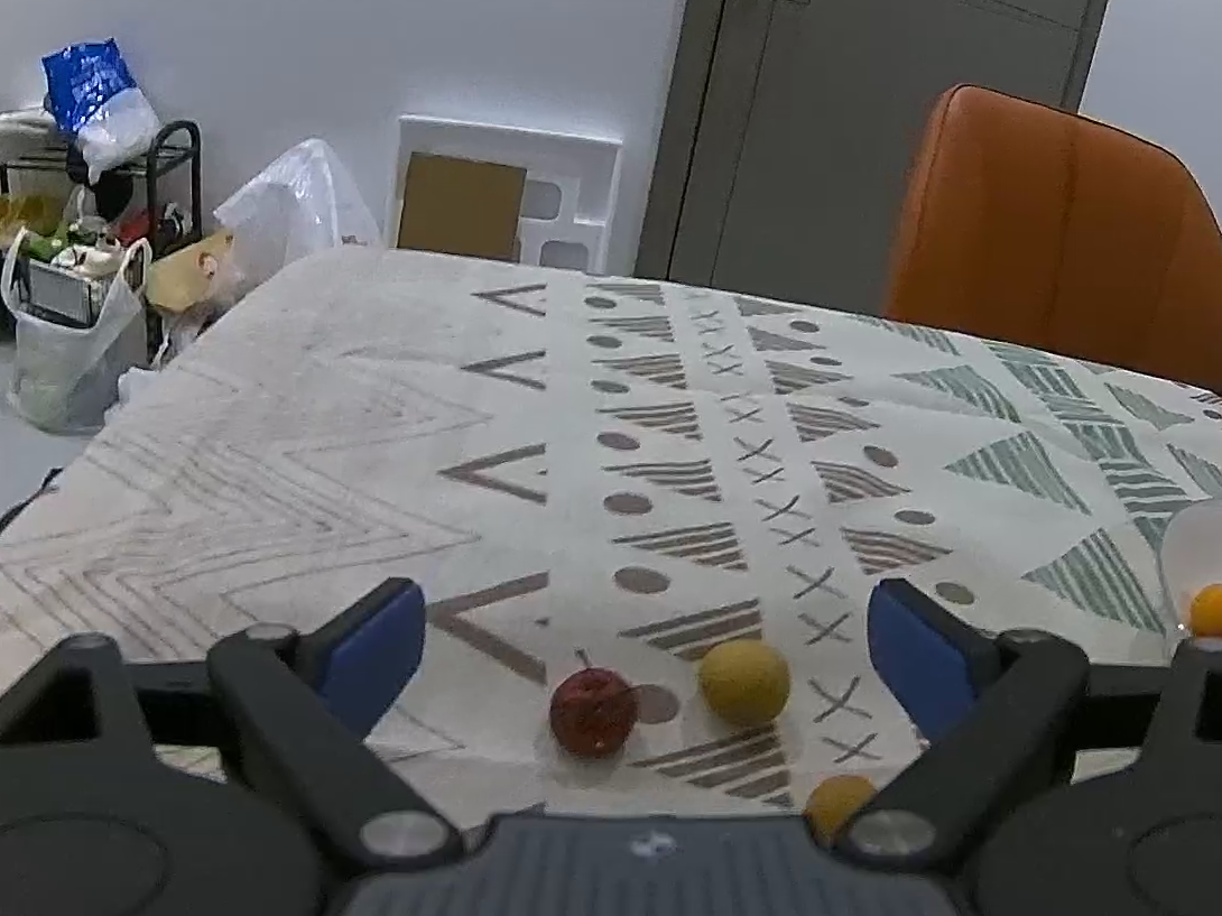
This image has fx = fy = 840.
The small dark red apple at (x=592, y=713) appears at a camera distance of 0.22 meters.
The z-distance from the camera to the yellow round fruit at (x=742, y=678) is 0.23 meters.
